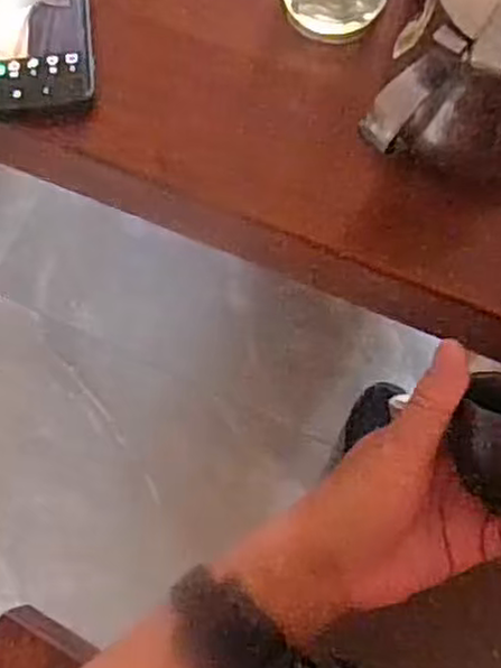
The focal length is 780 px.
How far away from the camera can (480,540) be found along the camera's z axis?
35.6 centimetres

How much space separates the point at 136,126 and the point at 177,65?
41 millimetres

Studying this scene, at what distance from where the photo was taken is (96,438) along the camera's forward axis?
1047 millimetres

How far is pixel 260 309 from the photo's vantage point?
105.2 centimetres

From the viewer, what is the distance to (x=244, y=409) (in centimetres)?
104.3

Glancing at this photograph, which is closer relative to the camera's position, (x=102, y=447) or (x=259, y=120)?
(x=259, y=120)

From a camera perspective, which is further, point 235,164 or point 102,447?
point 102,447

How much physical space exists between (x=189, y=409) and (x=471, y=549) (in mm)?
724

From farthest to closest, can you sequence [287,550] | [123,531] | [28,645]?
1. [123,531]
2. [28,645]
3. [287,550]

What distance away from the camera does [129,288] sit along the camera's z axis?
107.4 cm

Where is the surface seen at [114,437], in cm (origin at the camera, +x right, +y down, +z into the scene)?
(-18.2, 13.9, 104.8)

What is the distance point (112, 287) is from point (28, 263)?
0.119 metres

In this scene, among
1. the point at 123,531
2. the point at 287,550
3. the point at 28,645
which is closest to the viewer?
the point at 287,550

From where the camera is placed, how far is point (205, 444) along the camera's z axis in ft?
3.416

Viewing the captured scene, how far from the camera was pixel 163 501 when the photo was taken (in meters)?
1.031

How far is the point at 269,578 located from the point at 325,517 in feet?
0.118

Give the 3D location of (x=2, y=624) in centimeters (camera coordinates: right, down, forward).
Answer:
(-12.3, 14.4, 39.0)

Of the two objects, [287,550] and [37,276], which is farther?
[37,276]

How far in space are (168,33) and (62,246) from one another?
0.695 meters

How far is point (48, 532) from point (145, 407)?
0.202 m

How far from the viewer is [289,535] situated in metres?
0.342

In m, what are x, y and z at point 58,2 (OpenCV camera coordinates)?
(-0.099, -0.172, 0.398)

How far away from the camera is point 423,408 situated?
1.101 feet
